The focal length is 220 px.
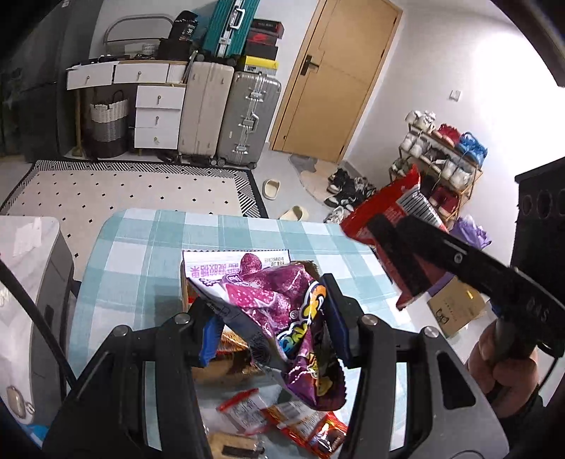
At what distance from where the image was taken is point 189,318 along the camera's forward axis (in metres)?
0.075

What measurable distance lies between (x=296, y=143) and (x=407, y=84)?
183.2 cm

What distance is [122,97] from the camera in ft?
4.267

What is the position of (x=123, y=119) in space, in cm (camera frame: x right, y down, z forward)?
(-138.9, -92.1, 143.1)

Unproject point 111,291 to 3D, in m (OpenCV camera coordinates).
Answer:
(-0.363, 0.153, 0.356)

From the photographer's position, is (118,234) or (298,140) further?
(298,140)

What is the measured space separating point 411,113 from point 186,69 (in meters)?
2.318

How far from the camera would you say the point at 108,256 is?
1.348 ft

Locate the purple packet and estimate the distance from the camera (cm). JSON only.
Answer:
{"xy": [283, 311], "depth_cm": 9.0}

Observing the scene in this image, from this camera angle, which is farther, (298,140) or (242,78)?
(298,140)

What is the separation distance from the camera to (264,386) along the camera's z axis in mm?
319

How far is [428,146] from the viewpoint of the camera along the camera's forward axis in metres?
1.806

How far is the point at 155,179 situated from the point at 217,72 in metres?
0.991

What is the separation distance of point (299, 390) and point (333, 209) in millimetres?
2079

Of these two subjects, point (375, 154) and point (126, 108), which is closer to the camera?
point (126, 108)

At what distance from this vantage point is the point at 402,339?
0.215 ft

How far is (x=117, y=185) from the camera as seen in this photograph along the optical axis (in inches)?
52.17

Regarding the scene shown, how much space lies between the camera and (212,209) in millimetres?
1453

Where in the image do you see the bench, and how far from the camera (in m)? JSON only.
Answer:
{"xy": [148, 247], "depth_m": 0.478}
